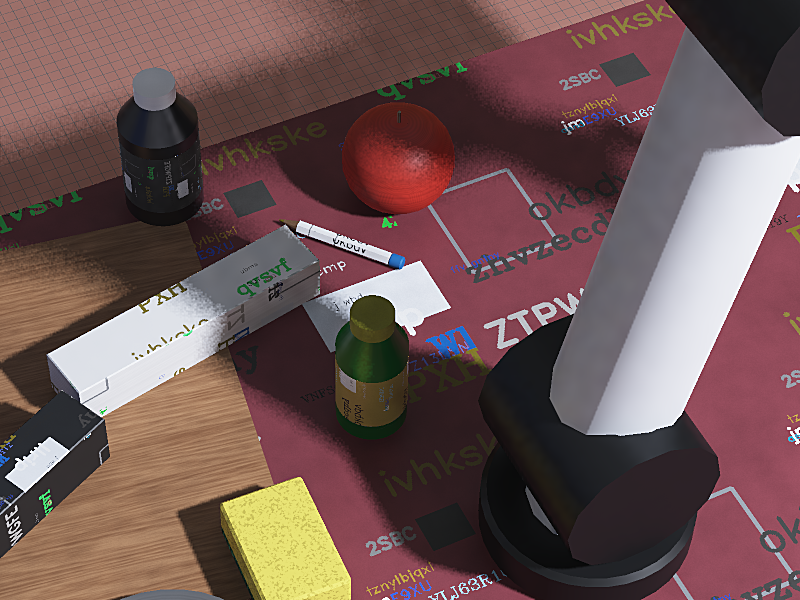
Euclidean the bottle near (371, 370)–the box near (186, 322) - 0.15 m
the pencil near (346, 243) camera range - 1.58 m
the box near (186, 322) z-depth - 1.50 m
nearer to lens (the surface at (598, 497) / the surface at (354, 168)) - the surface at (598, 497)
viewer distance to the surface at (405, 193) - 1.57 m
the surface at (107, 169) / the pencil near (346, 243) distance - 0.96 m
measured distance the surface at (203, 222) to the surface at (354, 168) - 0.12 m
depth reading for the bottle near (371, 370) - 1.43 m
